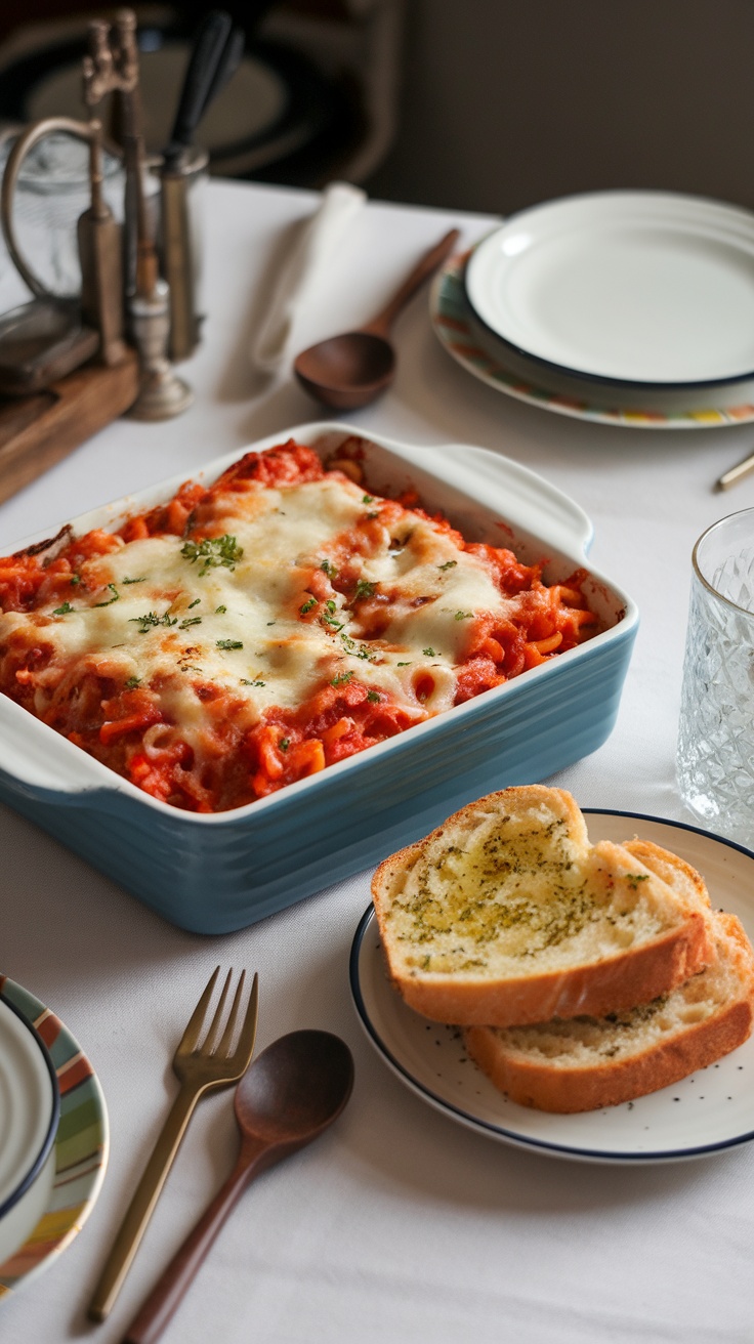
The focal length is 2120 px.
### Please report how much more distance separates the camera from the rolled white napkin at (304,270) than from the gold fork at (194,1085).
(a) 29.5 cm
(b) 50.1 cm
(c) 17.4 cm
b

### Please report how much more distance separates the camera from point (554,403) than from point (75,696).
(a) 19.9 cm
(b) 28.7 cm
(c) 41.4 cm
(d) 59.7 cm
b

### Work out how far point (88,890) is from the camera's viewpoint.
(a) 197.6 cm
(b) 92.5 cm
b

### At what distance from the camera does point (515,812) appear?
(a) 88.5 cm
(b) 42.6 cm
(c) 20.5 cm
(d) 9.8 cm
a

### How far is the rolled white napkin at (304,270) away from the gold fork at (194,1085)?
(a) 41.9 cm
(b) 65.1 cm
b

